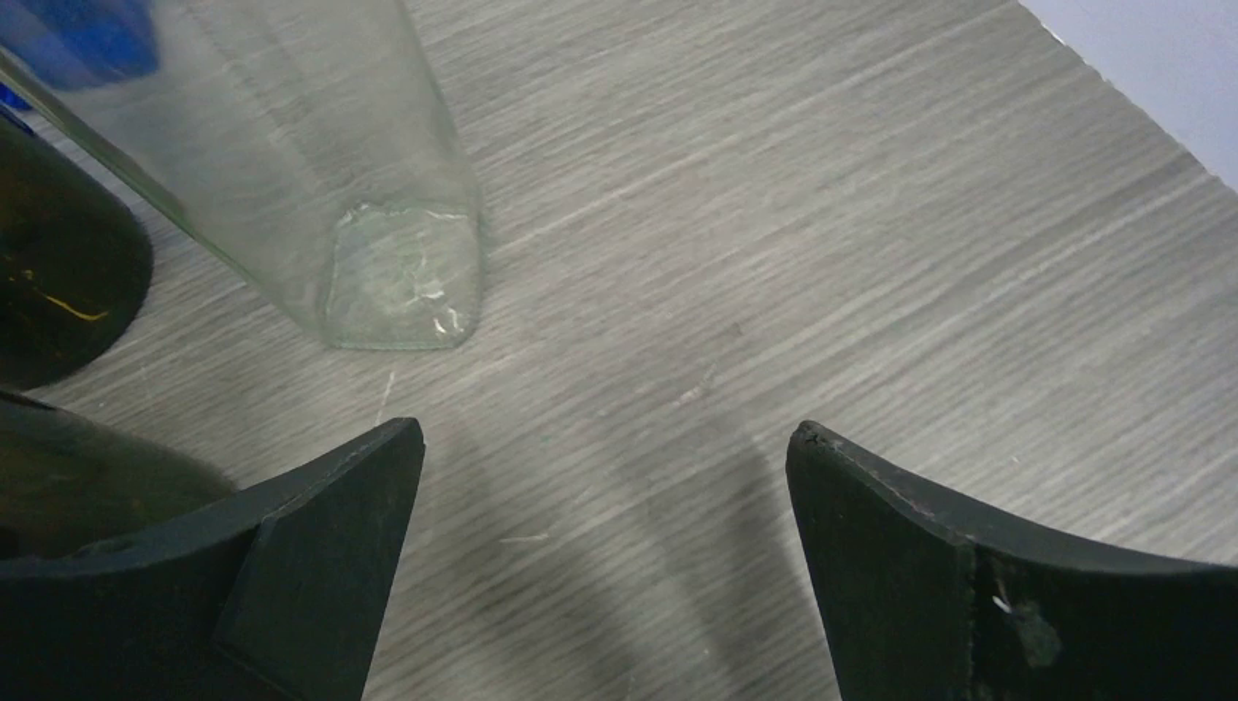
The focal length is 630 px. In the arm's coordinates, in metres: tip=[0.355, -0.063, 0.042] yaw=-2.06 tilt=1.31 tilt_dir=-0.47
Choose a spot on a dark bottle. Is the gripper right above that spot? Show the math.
Dark bottle: pixel (75, 244)
Spot straight below the gripper: (607, 466)
Error right in the image: about -0.151 m
Error up in the image: about 0.059 m
Image right, in the arm's axes = (cos(yaw), sin(yaw)) = (cos(-2.06), sin(-2.06)) = (-0.470, -0.883)
Image up, in the arm's axes = (-sin(yaw), cos(yaw)) = (0.883, -0.470)
Move = error right * image right + error up * image up = -0.151 * (-0.470, -0.883) + 0.059 * (0.883, -0.470) = (0.123, 0.106) m
Goal = tip + move = (0.355, -0.063) + (0.123, 0.106) = (0.478, 0.043) m
Length of the move = sqrt(0.123^2 + 0.106^2) = 0.162 m
Lined up (within 0.02 m)? 0.162 >= 0.02, so no
